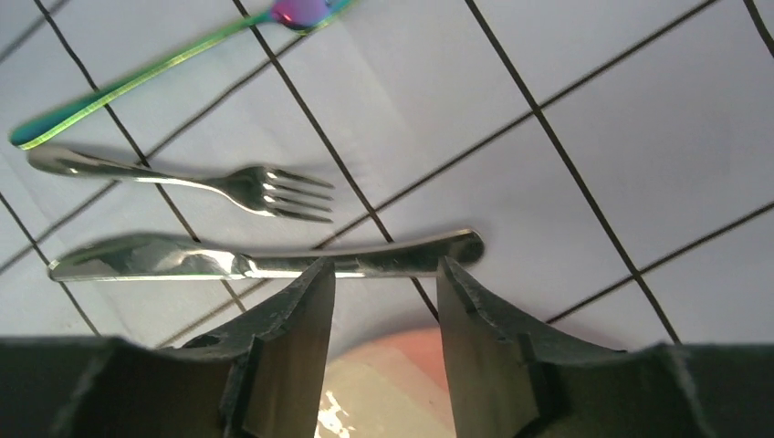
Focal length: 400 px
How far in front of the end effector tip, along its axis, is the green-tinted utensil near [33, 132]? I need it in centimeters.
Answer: approx. 7.6 centimeters
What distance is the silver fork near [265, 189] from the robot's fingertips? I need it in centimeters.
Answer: approx. 7.3 centimeters
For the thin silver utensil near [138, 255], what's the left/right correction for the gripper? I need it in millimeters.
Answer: left by 126 millimeters
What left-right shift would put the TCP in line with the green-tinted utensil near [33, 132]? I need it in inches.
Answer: left by 7.0 inches
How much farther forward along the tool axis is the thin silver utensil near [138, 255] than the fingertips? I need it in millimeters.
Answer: approx. 29 millimeters
